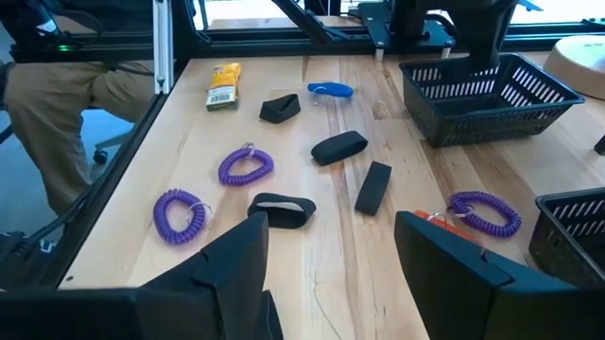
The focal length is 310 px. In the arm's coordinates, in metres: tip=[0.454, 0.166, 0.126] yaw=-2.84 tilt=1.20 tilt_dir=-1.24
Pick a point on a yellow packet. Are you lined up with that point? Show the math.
Yellow packet: at (225, 74)
Spot straight below the gripper: below the image
Gap right in the image ≈ -0.136 m
Gap up in the image ≈ 0.338 m
Image right, in the arm's axes = (cos(yaw), sin(yaw)) = (cos(-2.84), sin(-2.84)) = (-0.955, -0.297)
Image up, in the arm's axes = (-sin(yaw), cos(yaw)) = (0.297, -0.955)
Move = gap right · image right + gap up · image up = -0.136 · (-0.955, -0.297) + 0.338 · (0.297, -0.955) = (0.230, -0.282) m
New position = tip + move = (0.454, 0.166) + (0.230, -0.282) = (0.684, -0.116) m
Distance to move = √(0.230² + (-0.282)²) = 0.364 m
Lined up (within 0.02 m)? 0.364 ≥ 0.02, so no
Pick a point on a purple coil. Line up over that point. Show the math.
Purple coil: at (460, 199)
Spot straight below the gripper: below the image
Gap right in the image ≈ 0.117 m
Gap up in the image ≈ 0.118 m
Image right, in the arm's axes = (cos(yaw), sin(yaw)) = (cos(-2.84), sin(-2.84)) = (-0.955, -0.297)
Image up, in the arm's axes = (-sin(yaw), cos(yaw)) = (0.297, -0.955)
Move = gap right · image right + gap up · image up = 0.117 · (-0.955, -0.297) + 0.118 · (0.297, -0.955) = (-0.077, -0.147) m
New position = tip + move = (0.454, 0.166) + (-0.077, -0.147) = (0.377, 0.019) m
Distance to move = √((-0.077)² + (-0.147)²) = 0.166 m
Lined up to begin with (within 0.02 m)? 0.166 ≥ 0.02, so no
